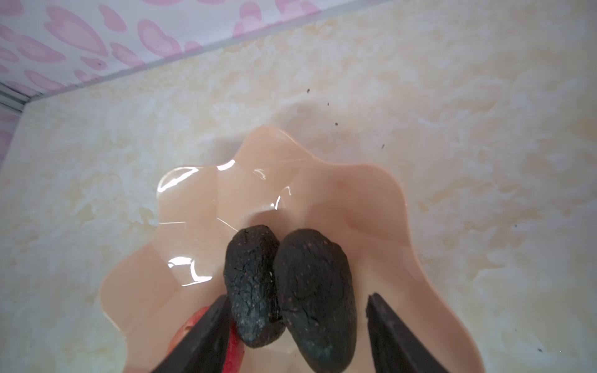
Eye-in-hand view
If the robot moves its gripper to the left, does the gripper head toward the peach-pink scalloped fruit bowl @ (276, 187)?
yes
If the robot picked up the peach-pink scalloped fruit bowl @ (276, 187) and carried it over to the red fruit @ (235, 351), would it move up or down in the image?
down
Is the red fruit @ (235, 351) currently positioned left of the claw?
yes
